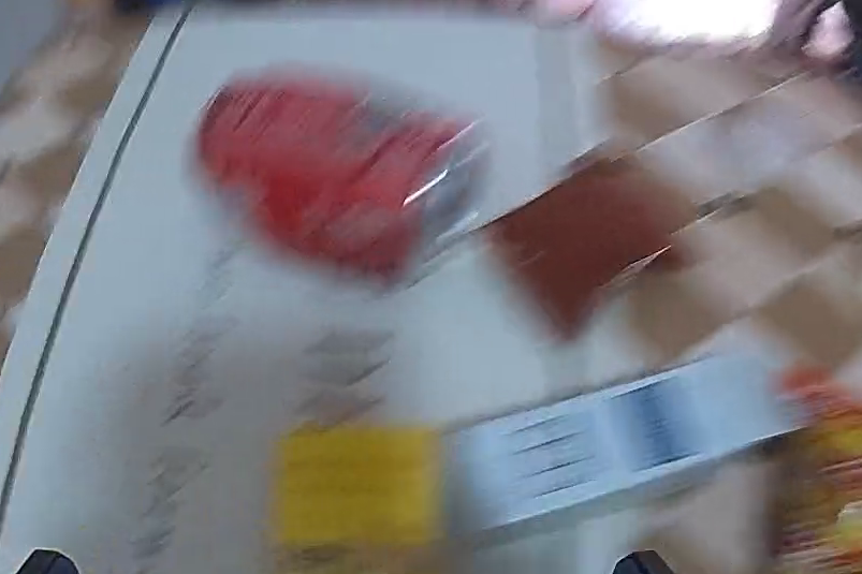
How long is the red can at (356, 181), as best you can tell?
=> I'd put the red can at (356, 181) at 10.6 centimetres.
